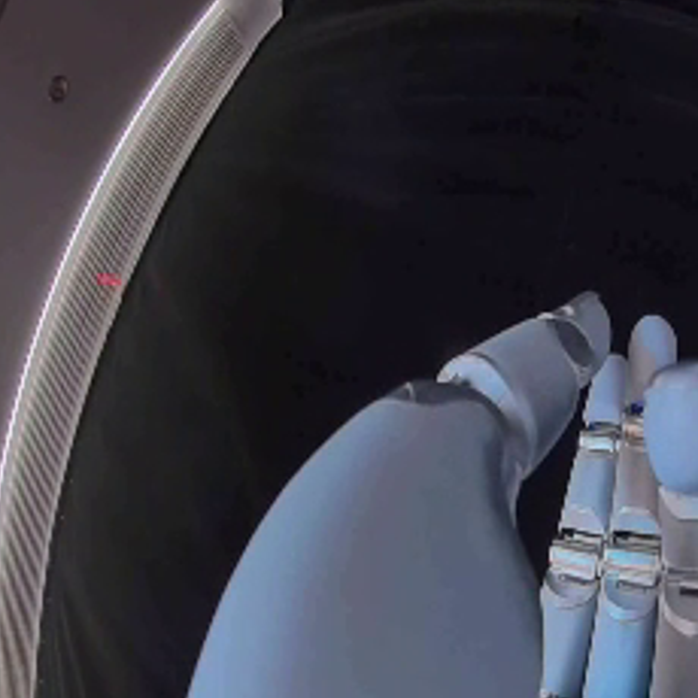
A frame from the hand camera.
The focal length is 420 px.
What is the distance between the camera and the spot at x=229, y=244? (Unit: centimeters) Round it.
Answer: Roughly 99 centimeters from the viewpoint.
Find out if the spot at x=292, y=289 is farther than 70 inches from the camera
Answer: no
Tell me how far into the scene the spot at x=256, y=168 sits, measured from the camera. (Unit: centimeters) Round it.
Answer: Depth: 103 centimeters.
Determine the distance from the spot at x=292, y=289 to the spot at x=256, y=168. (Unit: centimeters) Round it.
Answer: About 36 centimeters apart.
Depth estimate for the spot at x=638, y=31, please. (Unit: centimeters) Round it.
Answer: 62 centimeters.
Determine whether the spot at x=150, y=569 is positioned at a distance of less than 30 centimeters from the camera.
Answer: no
